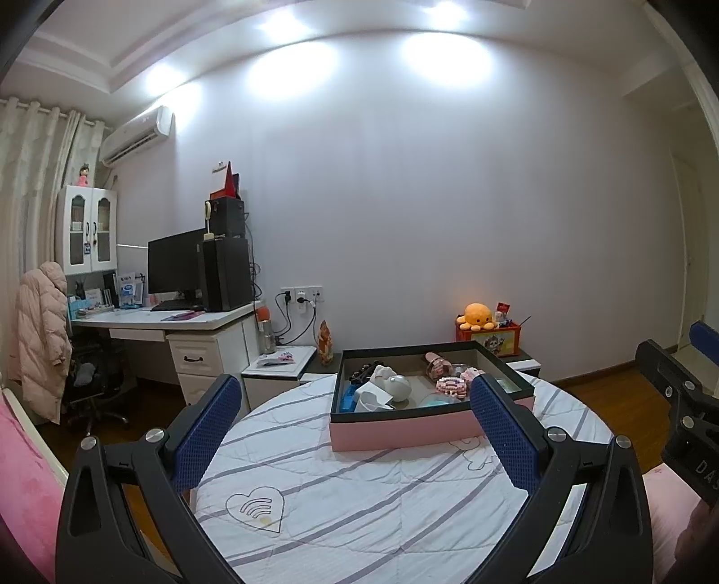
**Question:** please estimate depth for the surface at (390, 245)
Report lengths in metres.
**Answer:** It's 1.452 m away.

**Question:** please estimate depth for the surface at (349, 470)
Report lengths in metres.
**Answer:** It's 0.273 m away.

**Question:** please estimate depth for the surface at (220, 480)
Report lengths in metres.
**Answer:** It's 0.239 m away.

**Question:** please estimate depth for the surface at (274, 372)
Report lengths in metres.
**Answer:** It's 1.236 m away.

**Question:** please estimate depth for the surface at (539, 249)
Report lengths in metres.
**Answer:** It's 1.357 m away.

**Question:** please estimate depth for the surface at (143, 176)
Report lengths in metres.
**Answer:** It's 1.571 m away.

